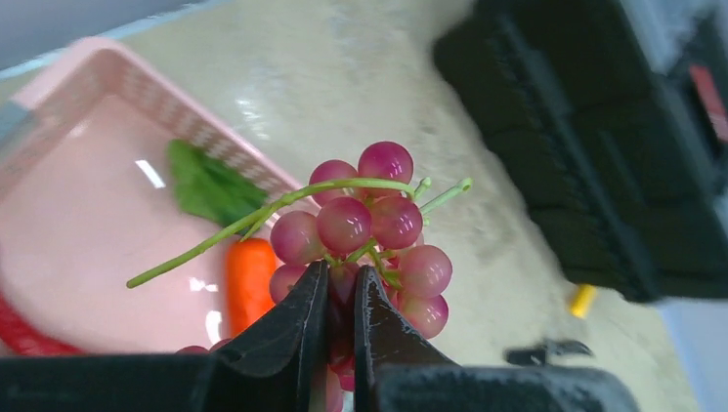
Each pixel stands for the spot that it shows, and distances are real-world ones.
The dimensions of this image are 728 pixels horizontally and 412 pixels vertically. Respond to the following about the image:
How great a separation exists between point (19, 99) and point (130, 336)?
0.186 meters

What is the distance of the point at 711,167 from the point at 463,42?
0.268 meters

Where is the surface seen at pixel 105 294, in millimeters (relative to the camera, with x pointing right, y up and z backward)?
(-197, -67, -320)

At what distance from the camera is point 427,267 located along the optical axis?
14.0 cm

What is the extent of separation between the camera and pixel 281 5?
1.332ft

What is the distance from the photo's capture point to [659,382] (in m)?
0.709

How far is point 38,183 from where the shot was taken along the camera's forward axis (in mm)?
304

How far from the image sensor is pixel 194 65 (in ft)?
1.193

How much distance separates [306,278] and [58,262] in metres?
0.283

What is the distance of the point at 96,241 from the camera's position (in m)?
0.319

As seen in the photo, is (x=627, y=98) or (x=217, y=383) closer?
(x=217, y=383)

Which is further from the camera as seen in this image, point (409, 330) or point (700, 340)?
point (700, 340)

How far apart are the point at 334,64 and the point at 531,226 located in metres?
0.337

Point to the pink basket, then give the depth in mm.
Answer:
(74, 71), 255 mm

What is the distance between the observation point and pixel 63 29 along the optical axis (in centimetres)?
31.5

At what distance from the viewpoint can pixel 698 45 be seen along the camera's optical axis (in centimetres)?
39.1

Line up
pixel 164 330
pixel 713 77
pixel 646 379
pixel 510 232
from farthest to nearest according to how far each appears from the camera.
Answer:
pixel 646 379 > pixel 510 232 > pixel 713 77 > pixel 164 330

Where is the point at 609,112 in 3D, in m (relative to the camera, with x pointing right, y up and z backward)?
(0.231, 0.088, -0.391)
